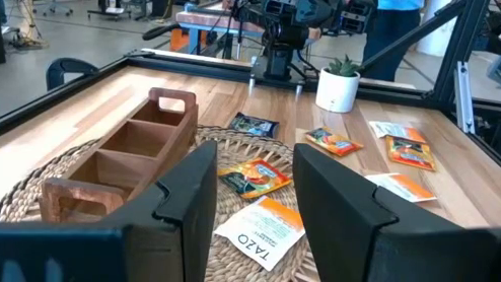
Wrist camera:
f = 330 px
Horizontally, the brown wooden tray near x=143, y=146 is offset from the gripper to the left.
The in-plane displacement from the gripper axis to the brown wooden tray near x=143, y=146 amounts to 0.123 metres to the left and 0.137 metres down.
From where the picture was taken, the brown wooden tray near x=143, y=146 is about 0.412 metres away.
